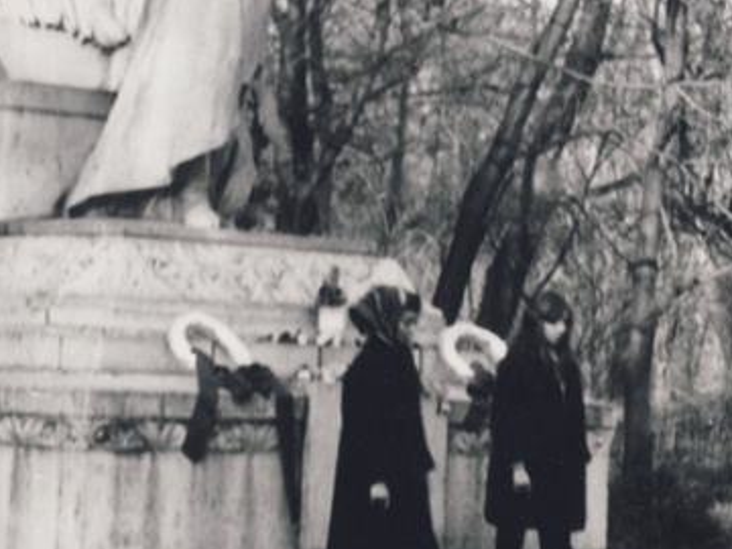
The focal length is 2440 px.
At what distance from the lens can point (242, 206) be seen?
1447 cm

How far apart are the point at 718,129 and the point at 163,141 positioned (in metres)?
7.37

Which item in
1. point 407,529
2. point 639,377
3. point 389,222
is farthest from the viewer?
point 389,222

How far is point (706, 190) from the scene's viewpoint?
69.8 ft

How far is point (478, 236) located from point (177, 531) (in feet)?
25.1

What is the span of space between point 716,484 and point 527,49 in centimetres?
512

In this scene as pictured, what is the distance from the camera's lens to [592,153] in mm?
29511

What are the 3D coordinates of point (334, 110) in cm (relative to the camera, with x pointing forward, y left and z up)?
(2298, 30, 153)

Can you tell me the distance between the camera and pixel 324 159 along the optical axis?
21534 mm

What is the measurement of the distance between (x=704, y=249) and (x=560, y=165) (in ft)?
13.6

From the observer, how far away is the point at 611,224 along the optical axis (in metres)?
24.2

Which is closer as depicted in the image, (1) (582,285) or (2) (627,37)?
(2) (627,37)

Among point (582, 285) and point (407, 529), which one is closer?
point (407, 529)

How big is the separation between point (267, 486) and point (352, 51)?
1237 centimetres

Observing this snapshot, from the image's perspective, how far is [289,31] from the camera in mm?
20683

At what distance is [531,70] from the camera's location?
61.8ft

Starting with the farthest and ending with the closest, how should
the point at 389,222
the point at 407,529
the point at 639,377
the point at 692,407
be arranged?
the point at 389,222 → the point at 692,407 → the point at 639,377 → the point at 407,529

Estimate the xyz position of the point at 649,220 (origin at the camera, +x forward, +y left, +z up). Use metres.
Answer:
(19.91, -2.32, 0.44)

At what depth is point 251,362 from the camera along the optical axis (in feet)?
41.3

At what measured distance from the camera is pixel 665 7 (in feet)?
68.5

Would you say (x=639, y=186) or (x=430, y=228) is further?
(x=430, y=228)

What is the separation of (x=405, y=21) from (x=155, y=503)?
10.3 metres

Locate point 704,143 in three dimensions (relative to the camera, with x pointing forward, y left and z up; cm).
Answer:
(2063, -287, 111)
